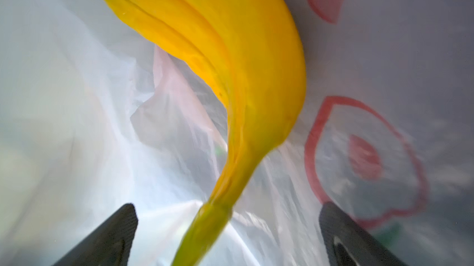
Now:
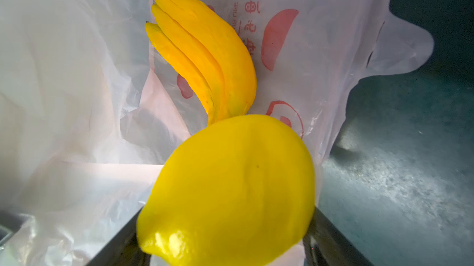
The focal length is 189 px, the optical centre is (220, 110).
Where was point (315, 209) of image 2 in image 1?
moved
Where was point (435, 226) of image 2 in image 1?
out of view
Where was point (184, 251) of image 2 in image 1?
moved
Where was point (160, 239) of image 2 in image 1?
moved
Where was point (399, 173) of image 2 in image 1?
out of view
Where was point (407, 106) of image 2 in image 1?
out of view
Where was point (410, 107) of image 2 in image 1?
out of view
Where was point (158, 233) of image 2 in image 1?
moved
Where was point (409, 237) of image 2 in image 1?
out of view
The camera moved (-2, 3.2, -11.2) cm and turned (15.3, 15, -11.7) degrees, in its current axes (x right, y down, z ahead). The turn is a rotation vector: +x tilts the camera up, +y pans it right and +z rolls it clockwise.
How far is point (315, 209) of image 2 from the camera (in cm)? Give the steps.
Same point in image 1: it moved, so can't triangulate
Depth by eye ~ 8.9 cm
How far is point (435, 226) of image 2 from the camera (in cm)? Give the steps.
Same point in image 1: out of view, so can't triangulate
Depth by eye ~ 13.4 cm
